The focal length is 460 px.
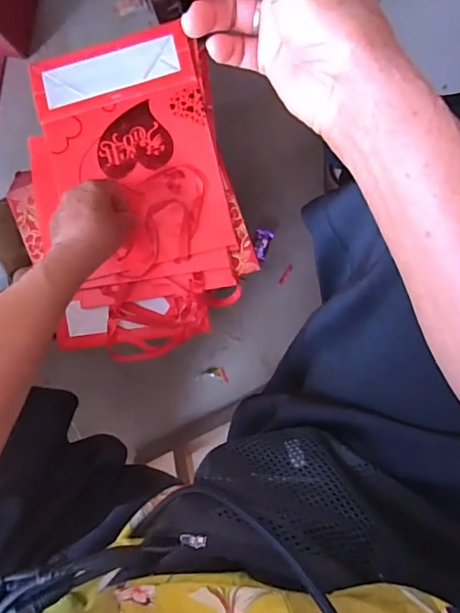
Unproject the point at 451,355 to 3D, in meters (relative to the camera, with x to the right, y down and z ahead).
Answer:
(0.118, 0.026, 0.247)

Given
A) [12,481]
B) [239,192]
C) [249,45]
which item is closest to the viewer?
[249,45]

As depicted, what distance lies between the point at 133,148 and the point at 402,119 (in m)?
0.380

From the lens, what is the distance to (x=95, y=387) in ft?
2.531

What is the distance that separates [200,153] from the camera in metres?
0.528

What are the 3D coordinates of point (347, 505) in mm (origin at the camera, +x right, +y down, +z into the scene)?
(74, 126, 292)

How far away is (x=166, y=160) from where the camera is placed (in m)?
0.532

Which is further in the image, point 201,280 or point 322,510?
point 201,280

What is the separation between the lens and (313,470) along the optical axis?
0.310 metres

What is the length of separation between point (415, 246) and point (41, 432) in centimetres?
36.0

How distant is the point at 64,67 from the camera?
0.542 m

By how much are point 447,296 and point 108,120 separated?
44.2 cm

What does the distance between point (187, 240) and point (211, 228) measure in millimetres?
31

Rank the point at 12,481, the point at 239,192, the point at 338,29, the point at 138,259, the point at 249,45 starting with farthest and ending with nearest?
1. the point at 239,192
2. the point at 138,259
3. the point at 12,481
4. the point at 249,45
5. the point at 338,29

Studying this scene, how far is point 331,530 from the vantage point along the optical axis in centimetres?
28.0

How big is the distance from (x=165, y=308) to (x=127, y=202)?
0.427 feet

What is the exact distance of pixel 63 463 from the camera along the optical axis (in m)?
0.405

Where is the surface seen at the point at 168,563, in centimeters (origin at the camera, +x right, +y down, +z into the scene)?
(-3.9, 16.4, 29.6)

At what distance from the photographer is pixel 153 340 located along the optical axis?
0.559 metres

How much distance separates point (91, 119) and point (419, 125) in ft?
1.385

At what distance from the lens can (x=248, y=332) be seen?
0.763 m

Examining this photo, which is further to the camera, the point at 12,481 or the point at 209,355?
the point at 209,355

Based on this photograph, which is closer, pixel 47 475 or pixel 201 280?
pixel 47 475
